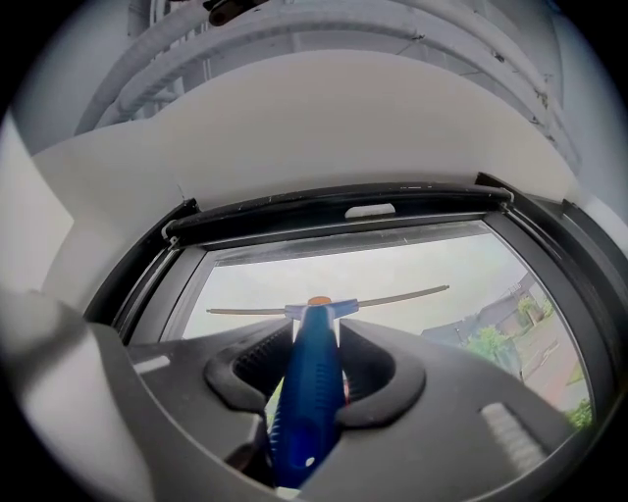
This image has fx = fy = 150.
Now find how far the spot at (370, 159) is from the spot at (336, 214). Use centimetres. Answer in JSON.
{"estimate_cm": 19.3}

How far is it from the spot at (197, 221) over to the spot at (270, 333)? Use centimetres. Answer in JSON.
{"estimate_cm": 26.3}

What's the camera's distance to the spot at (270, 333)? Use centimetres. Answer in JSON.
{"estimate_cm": 7.6}

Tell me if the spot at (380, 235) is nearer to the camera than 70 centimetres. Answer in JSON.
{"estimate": true}

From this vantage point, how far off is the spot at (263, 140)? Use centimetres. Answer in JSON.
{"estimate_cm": 25.8}

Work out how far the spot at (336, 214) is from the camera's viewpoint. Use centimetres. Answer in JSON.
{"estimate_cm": 21.3}

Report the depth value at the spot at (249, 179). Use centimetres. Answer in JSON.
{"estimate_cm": 31.3}

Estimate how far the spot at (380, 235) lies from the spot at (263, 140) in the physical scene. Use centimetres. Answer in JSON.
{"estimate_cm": 31.6}

